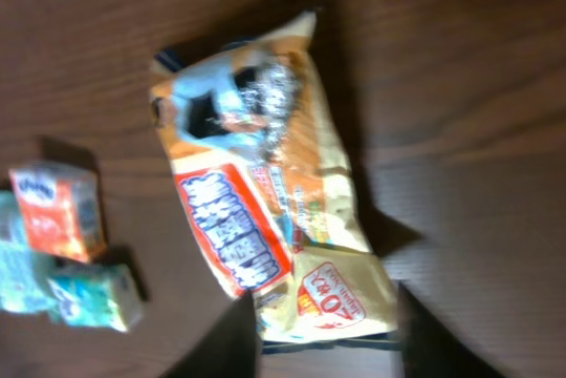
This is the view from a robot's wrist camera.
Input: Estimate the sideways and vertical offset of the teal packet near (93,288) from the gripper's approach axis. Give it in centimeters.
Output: left by 19; down by 12
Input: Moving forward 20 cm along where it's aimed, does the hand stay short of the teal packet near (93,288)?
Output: No.
